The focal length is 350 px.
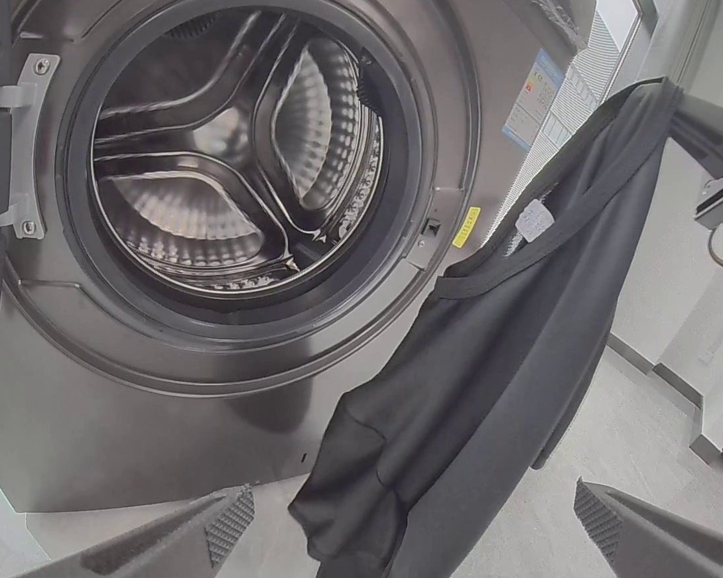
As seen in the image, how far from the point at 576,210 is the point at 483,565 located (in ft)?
2.01

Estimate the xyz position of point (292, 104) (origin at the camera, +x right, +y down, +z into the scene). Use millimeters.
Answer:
(-116, -296, 522)

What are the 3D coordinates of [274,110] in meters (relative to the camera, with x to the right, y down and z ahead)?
(-0.138, -0.274, 0.500)

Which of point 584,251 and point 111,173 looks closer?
point 584,251

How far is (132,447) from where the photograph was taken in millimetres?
338

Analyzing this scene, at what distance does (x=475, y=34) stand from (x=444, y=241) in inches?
9.05

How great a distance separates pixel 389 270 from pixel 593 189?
0.26 meters

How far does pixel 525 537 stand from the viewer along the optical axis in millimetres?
533

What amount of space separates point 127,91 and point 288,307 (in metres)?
0.39

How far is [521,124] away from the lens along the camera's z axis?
360mm

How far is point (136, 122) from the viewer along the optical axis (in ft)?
1.40

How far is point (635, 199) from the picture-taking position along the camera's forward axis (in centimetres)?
14.6

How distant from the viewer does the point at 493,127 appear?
0.35m

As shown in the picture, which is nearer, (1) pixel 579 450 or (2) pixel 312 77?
(2) pixel 312 77

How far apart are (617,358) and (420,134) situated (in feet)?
7.40

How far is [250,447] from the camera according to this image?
1.423 ft

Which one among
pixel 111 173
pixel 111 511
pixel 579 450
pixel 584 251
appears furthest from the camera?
pixel 579 450

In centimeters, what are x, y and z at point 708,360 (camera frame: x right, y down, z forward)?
(224.8, 42.9, 153.8)

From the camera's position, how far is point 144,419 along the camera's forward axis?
328mm

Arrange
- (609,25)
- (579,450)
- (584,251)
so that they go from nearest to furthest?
(584,251) → (579,450) → (609,25)

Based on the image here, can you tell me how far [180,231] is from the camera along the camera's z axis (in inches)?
20.65

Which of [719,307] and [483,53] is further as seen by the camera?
[719,307]

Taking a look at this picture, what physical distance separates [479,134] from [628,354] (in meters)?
2.28
